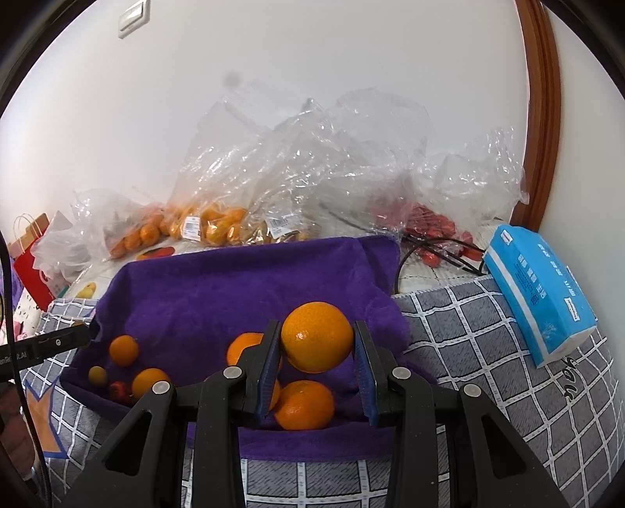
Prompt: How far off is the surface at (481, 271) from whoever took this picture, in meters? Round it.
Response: 0.25 m

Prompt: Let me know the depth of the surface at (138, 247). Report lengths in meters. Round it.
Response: 0.37 m

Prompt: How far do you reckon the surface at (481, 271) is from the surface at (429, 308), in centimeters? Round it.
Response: 10 cm

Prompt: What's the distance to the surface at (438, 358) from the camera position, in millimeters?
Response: 176 mm

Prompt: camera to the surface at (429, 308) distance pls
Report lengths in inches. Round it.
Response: 9 in

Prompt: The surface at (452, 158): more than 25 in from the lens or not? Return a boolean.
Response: false

